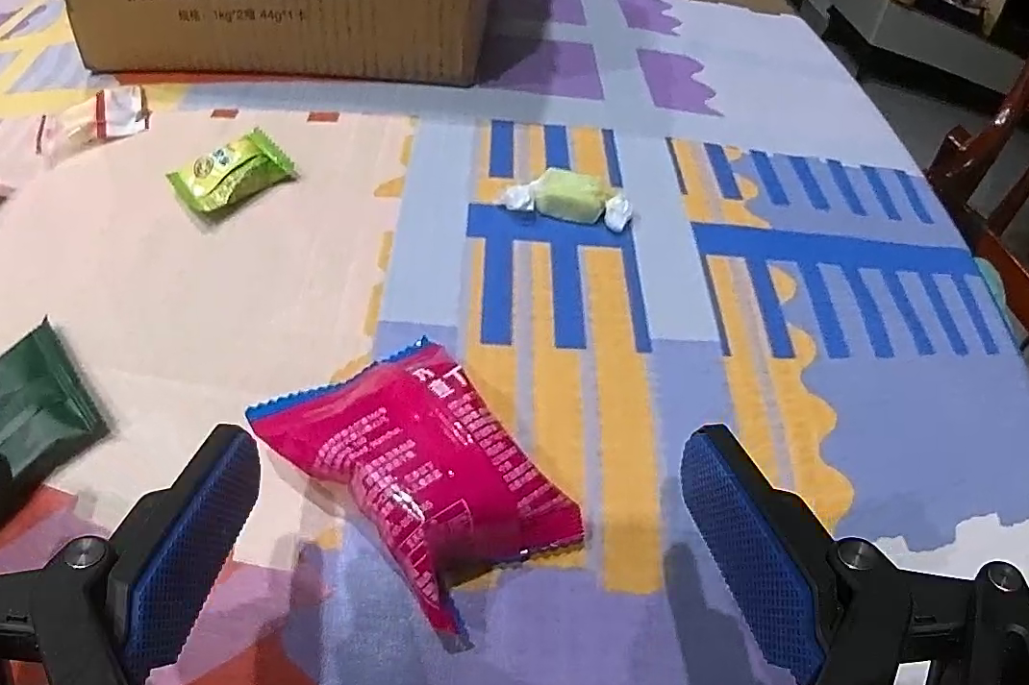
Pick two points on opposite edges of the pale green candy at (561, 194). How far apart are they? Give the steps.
Actual size ≈ 4.5 cm
Opposite edges: (515, 185), (631, 209)
Size in the image = sqrt((631 - 515)^2 + (209 - 185)^2) = 118 px
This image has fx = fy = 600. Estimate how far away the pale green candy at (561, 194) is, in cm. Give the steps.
Depth = focal length * actual size / size in the image = 600 * 4.5 / 118 = 22.9 cm
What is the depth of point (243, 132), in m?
0.251
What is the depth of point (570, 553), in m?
0.139
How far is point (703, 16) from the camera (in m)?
0.362
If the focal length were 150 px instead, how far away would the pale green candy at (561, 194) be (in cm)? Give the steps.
Depth = focal length * actual size / size in the image = 150 * 4.5 / 118 = 5.7 cm
